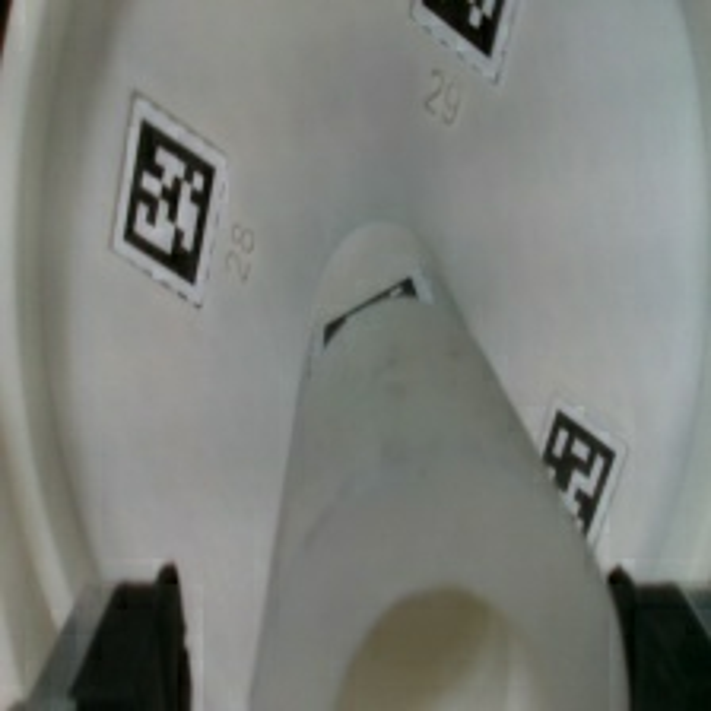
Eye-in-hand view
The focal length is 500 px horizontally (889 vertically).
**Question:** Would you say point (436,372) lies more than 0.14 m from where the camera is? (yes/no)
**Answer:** No.

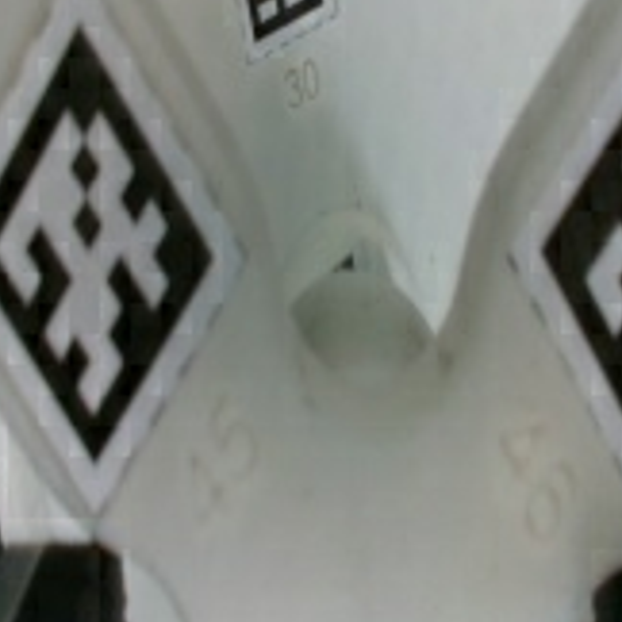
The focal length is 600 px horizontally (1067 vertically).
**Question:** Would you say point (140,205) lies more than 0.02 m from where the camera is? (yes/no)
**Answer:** Yes.

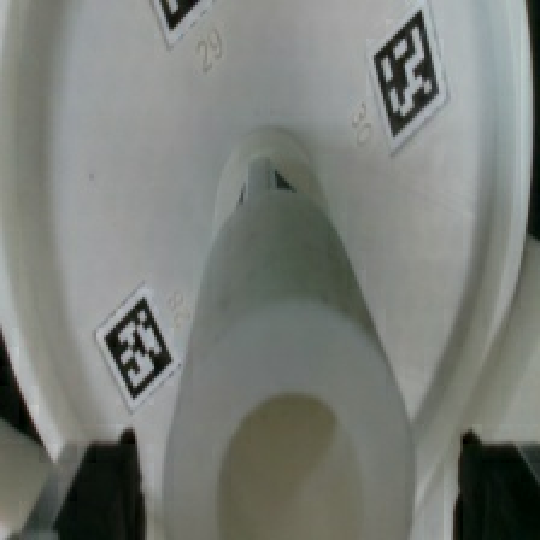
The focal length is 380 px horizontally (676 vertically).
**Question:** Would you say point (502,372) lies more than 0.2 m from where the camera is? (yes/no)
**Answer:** No.

